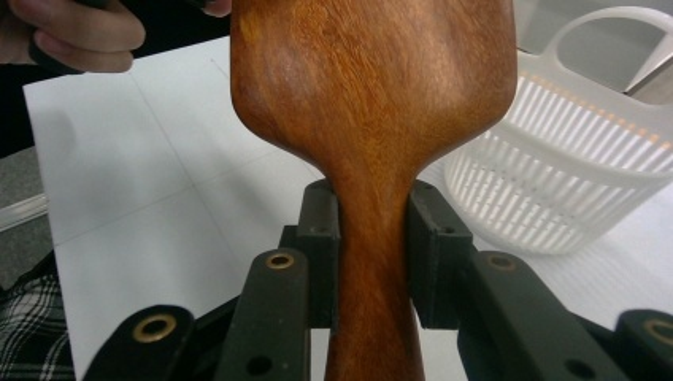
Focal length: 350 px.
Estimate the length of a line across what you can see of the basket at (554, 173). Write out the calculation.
Real span ~ 15.8 cm
Edge pixels: (558, 30), (558, 253)
Span in pixels = 253 - 30 = 223 px
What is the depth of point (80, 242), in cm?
25.8
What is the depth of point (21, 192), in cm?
117.1
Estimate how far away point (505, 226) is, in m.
0.245
